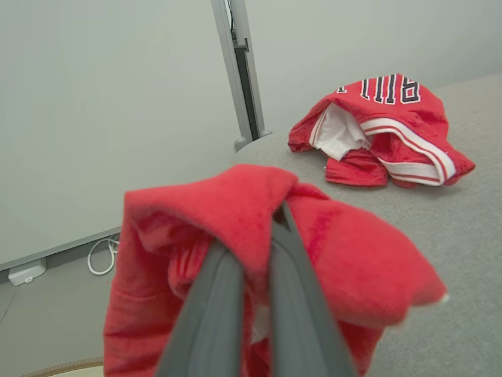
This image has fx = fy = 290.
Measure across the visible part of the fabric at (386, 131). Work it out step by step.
True size ≈ 20.2 cm
Edge pixels: (289, 137), (448, 128)
Size in pixels = √((448 - 289)² + (137 - 128)²) = 159 px
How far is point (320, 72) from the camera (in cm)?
81.0
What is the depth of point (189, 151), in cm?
80.8
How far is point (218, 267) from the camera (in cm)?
6.9
